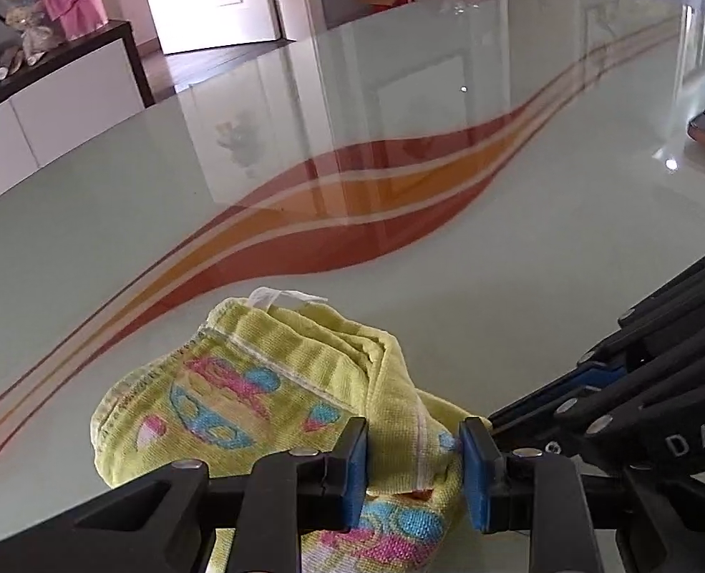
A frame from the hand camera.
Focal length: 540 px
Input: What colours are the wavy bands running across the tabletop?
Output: Dark red and orange
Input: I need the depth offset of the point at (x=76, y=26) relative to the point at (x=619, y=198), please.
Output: 104.3 cm
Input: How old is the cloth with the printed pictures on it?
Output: I can't tell how old the cloth is from a photo.
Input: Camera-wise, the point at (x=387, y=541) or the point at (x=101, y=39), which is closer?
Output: The point at (x=387, y=541)
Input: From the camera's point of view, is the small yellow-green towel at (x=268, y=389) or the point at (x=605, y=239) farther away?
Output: The point at (x=605, y=239)
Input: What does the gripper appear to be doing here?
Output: It seems to be gripping a small cloth on a table, perhaps to fold it or pick it up.
